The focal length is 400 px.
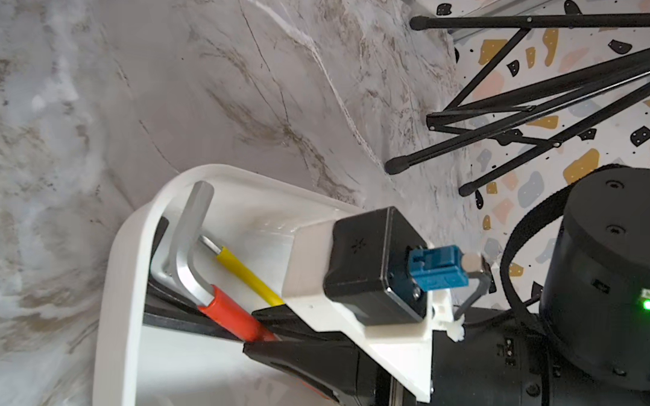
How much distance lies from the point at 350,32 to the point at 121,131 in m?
0.290

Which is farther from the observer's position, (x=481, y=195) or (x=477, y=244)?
(x=481, y=195)

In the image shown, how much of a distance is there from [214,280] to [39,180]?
11.5cm

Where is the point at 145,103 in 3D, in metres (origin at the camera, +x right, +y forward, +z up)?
(-0.113, 0.252, 0.058)

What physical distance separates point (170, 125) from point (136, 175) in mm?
40

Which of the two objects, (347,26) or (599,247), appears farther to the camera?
(347,26)

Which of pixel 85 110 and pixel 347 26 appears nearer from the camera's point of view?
pixel 85 110

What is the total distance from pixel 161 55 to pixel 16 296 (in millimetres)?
157

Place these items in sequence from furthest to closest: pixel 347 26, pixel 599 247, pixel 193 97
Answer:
pixel 347 26 → pixel 193 97 → pixel 599 247

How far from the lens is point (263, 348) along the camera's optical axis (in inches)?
8.62

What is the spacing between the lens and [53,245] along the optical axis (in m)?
0.203

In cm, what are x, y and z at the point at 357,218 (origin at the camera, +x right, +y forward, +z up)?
(1.1, 13.9, -0.5)

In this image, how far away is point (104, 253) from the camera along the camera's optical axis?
22.2 centimetres

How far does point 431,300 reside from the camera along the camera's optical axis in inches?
5.79

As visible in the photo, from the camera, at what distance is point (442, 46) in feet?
2.183

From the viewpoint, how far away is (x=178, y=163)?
0.866 feet

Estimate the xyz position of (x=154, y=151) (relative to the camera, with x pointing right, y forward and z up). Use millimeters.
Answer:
(-108, 253, 30)

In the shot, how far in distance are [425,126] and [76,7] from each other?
1.456ft

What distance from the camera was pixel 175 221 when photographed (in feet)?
0.645

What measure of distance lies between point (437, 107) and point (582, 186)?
480mm

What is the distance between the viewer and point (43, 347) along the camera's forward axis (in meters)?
0.195

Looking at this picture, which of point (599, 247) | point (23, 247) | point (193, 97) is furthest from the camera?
point (193, 97)

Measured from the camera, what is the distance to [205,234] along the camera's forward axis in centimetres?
26.5
